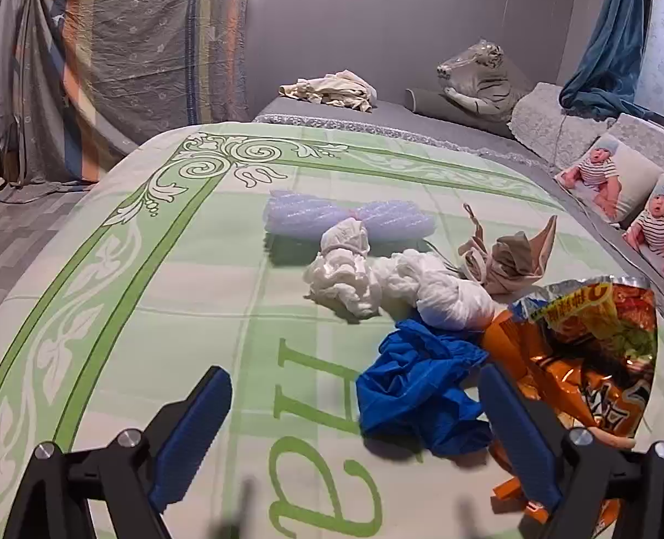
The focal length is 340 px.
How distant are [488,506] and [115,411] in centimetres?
19.5

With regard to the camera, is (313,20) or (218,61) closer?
(218,61)

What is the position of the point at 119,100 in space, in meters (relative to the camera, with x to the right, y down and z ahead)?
(-1.219, -0.957, 1.458)

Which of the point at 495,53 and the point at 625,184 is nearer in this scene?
the point at 625,184

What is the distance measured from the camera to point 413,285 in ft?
0.708

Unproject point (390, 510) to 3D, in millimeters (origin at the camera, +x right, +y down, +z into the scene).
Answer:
(24, 107, 121)

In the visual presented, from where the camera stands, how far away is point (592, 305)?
11.8cm

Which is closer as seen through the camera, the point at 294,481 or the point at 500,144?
the point at 294,481

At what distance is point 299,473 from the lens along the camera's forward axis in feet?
0.437

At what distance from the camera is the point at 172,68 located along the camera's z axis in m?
1.411

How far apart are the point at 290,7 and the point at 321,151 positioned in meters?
1.916

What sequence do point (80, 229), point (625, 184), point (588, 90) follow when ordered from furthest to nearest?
point (588, 90)
point (625, 184)
point (80, 229)

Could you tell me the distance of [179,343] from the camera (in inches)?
7.35

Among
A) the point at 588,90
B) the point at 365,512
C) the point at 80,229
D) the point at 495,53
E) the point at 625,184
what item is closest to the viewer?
the point at 365,512

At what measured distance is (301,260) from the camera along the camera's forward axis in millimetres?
270

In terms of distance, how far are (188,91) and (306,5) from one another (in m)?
0.943

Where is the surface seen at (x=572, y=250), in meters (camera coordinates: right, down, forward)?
(0.302, -0.026, 0.348)

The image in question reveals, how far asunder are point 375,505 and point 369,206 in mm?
238

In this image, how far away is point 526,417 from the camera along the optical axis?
0.074 metres

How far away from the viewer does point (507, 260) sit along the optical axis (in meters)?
0.253

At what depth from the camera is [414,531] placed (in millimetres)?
111

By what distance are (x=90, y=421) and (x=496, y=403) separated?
189 mm

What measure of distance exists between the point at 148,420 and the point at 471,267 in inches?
10.20
